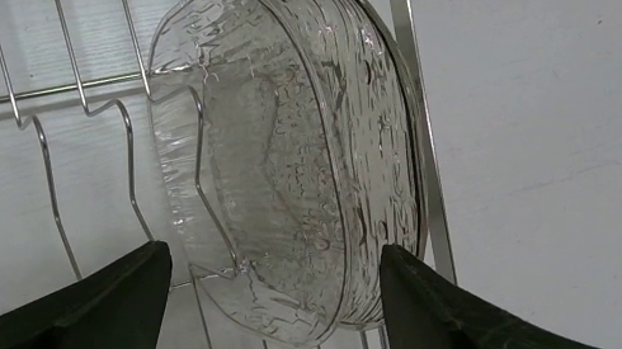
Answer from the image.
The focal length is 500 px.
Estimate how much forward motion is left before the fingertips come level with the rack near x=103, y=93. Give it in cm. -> 13.0cm
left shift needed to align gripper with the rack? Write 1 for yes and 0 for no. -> 1
